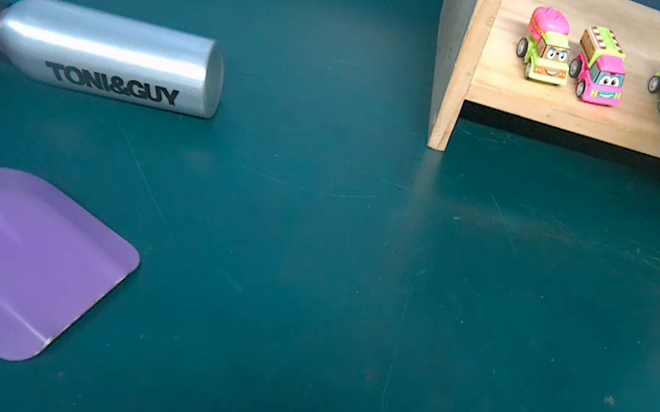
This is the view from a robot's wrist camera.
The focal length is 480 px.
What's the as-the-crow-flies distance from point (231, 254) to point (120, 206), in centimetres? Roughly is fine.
6 cm
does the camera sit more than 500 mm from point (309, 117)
no
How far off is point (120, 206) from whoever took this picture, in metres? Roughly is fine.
0.31 m
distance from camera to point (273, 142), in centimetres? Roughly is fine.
34 cm
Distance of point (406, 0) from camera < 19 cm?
no
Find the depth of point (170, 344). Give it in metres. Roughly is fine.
0.26 m
